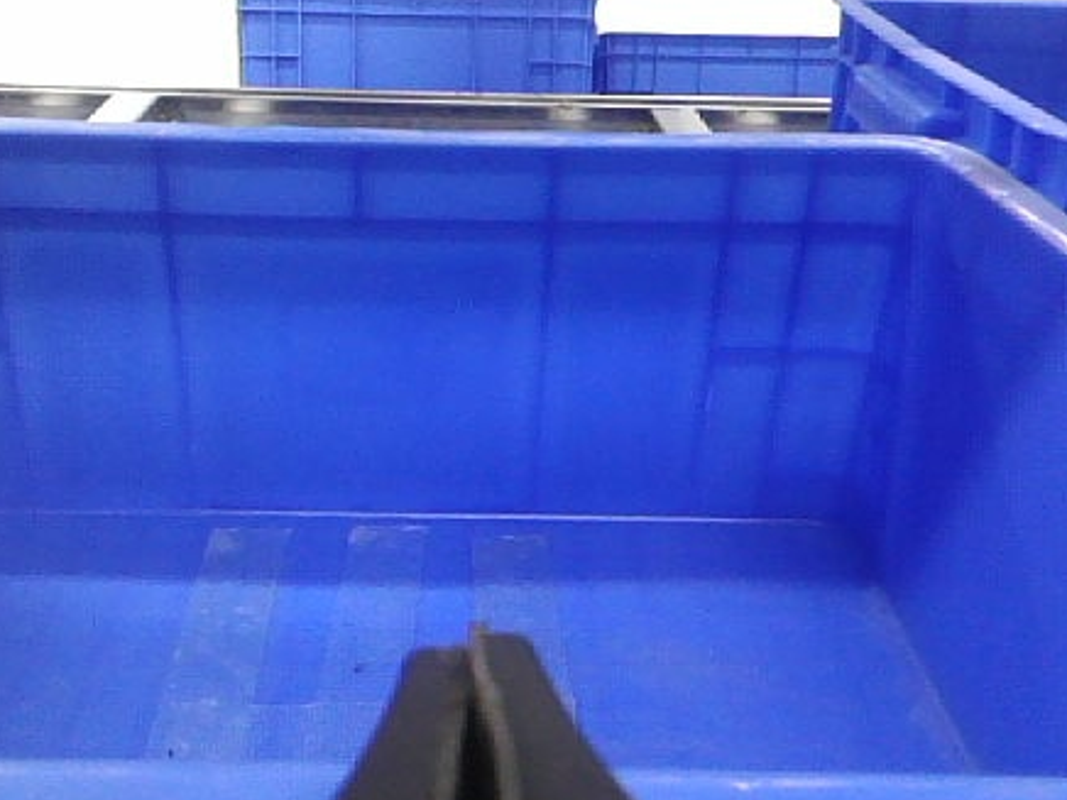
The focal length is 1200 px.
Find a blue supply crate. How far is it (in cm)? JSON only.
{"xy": [304, 37], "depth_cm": 123.0}
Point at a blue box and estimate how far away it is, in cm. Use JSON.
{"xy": [1007, 62], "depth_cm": 68.8}
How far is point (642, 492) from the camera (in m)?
0.473
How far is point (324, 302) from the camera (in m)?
0.434
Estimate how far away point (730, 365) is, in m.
0.448
